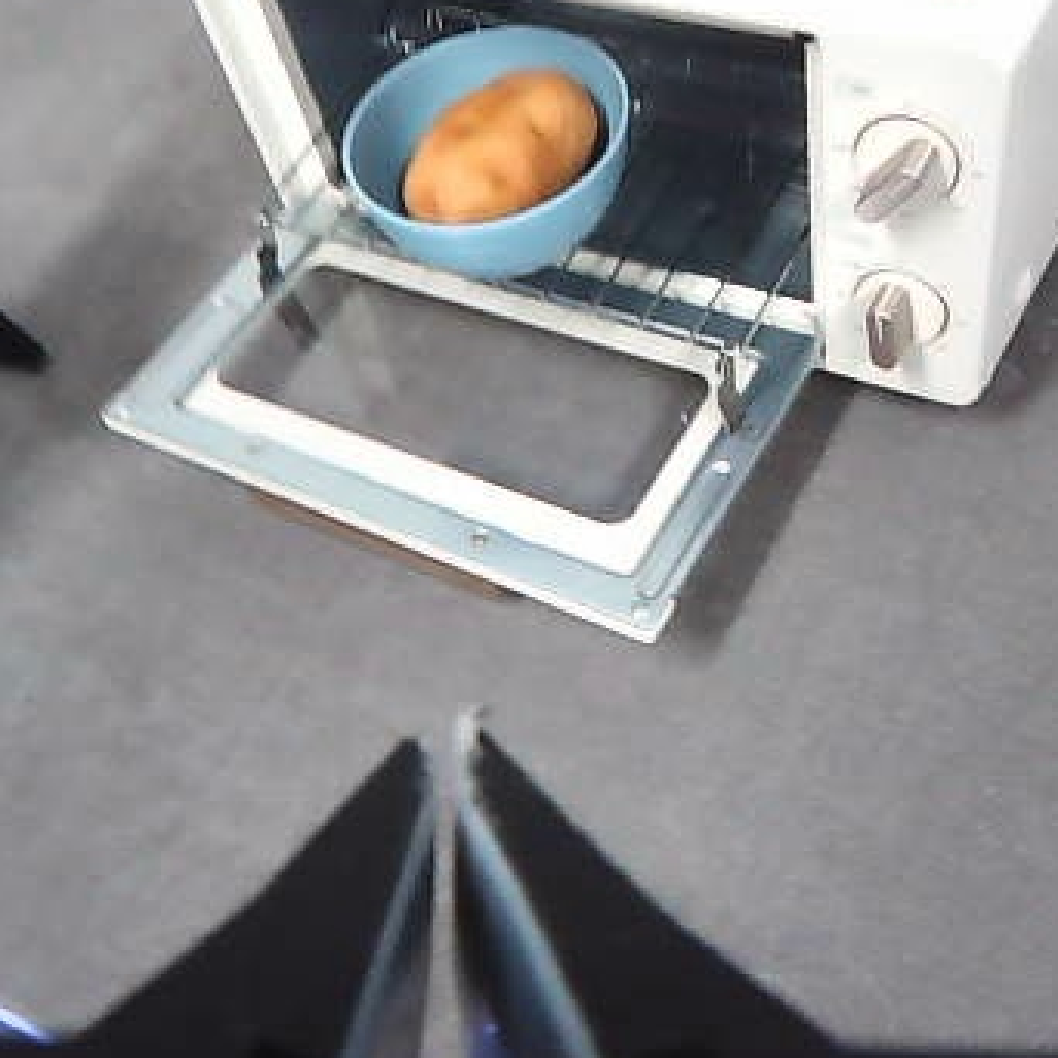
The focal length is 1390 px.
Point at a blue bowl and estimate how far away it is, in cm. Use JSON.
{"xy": [518, 242], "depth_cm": 56.2}
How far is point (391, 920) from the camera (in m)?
0.093
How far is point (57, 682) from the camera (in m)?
0.628
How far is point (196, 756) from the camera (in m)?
0.591
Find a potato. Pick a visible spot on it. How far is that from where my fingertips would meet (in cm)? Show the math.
Where the fingertips would meet: pixel (456, 769), depth ≈ 13.4 cm
Potato: pixel (518, 134), depth ≈ 56.7 cm
Ahead = object depth - fingertip depth = 56.7 - 13.4 = 43.3 cm
Right of the fingertips ≈ 2.5 cm
Down from the fingertips ≈ -17.5 cm
Straight-line distance = √(ahead² + right² + down²) = √(43.3² + 2.5² + (-17.5)²) = 46.8 cm
